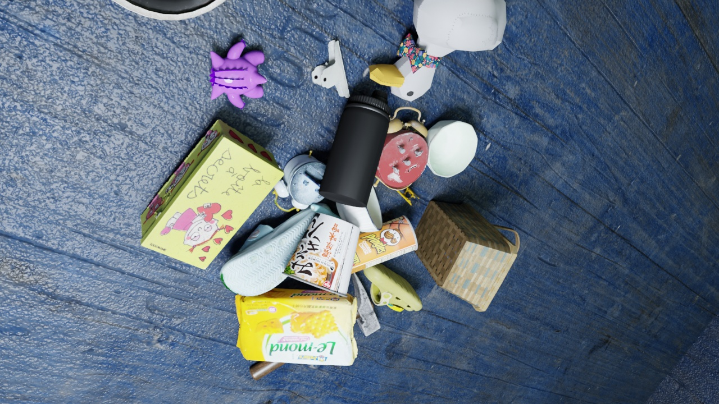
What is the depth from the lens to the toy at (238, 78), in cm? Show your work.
Opposite edges: (240, 40), (240, 108)
True size parallel to the image plane ≈ 10.4 cm
Size in pixels = 108 - 40 = 68 px
Focal length ≈ 520 px
Distance = focal length × true size / size in pixels = 520 × 10.4 / 68 = 79.5 cm
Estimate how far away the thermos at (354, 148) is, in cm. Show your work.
Opposite edges: (375, 90), (343, 204)
True size parallel to the image plane ≈ 20.5 cm
Size in pixels = √((375 - 343)² + (204 - 90)²) = 118 px
Distance = focal length × true size / size in pixels = 520 × 20.5 / 118 = 90.3 cm
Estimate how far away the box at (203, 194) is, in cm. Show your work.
Opposite edges: (253, 141), (162, 254)
True size parallel to the image plane ≈ 23.3 cm
Size in pixels = √((253 - 162)² + (254 - 141)²) = 145 px
Distance = focal length × true size / size in pixels = 520 × 23.3 / 145 = 83.6 cm
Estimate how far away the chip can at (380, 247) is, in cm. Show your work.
Opposite edges: (353, 257), (415, 234)
True size parallel to the image plane ≈ 13.0 cm
Size in pixels = √((415 - 353)² + (257 - 234)²) = 66 px
Distance = focal length × true size / size in pixels = 520 × 13.0 / 66 = 102.4 cm
